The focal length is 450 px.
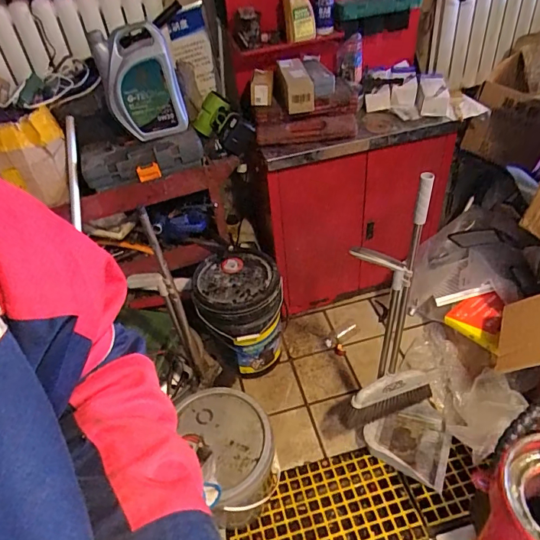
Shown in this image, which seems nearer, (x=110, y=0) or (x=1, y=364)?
(x=1, y=364)

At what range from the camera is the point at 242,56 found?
1.630 metres

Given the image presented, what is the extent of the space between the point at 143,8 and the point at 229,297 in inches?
41.42

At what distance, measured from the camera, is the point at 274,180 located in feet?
5.277

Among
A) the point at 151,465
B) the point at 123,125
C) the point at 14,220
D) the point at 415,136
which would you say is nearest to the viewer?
the point at 14,220

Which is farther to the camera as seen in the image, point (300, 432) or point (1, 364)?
point (300, 432)

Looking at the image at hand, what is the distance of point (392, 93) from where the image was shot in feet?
5.196

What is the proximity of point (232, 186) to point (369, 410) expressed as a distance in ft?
3.758

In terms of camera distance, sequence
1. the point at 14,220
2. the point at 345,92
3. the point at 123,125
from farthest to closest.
1. the point at 345,92
2. the point at 123,125
3. the point at 14,220

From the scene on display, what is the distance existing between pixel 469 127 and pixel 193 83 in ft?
3.601

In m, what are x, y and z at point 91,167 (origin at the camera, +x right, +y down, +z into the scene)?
(-0.575, -0.331, 1.438)

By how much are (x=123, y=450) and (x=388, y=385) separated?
1.102 meters

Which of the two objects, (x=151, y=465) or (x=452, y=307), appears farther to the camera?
(x=452, y=307)

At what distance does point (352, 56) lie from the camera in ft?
5.656

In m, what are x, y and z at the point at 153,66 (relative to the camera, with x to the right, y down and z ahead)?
(-0.341, -0.596, 1.305)

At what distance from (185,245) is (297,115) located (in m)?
0.640

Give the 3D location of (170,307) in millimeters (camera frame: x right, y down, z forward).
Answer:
(-267, 100, 1202)

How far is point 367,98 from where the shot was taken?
161.6 cm

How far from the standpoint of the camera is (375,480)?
145.6cm

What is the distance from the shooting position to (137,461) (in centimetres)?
30.2

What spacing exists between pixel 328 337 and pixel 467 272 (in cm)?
60.4

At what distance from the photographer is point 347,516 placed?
138.7 cm

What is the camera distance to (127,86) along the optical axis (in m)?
1.317
